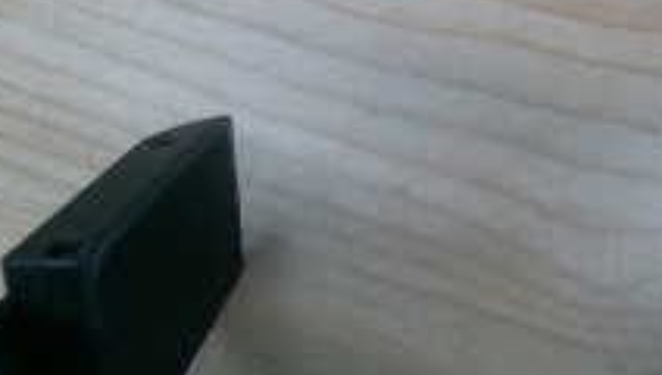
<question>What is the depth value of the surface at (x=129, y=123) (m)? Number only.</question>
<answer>0.136</answer>
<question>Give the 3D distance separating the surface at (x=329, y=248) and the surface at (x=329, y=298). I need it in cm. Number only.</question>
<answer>0.9</answer>
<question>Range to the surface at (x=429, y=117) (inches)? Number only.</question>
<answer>5.0</answer>
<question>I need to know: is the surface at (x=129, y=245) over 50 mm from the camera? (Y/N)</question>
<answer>Y</answer>
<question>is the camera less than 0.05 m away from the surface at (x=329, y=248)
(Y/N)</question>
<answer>N</answer>
